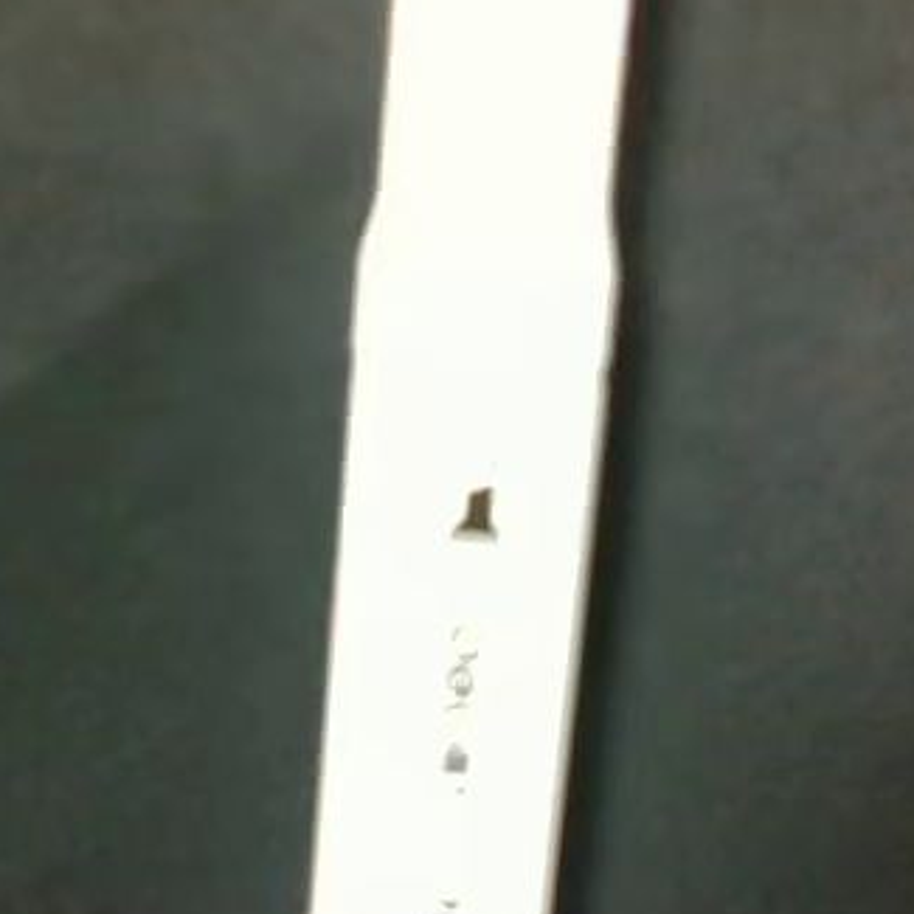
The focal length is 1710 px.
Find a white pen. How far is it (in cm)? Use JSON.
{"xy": [479, 600], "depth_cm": 10.8}
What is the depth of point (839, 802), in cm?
12.5
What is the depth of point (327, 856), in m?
0.112
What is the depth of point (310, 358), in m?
0.116
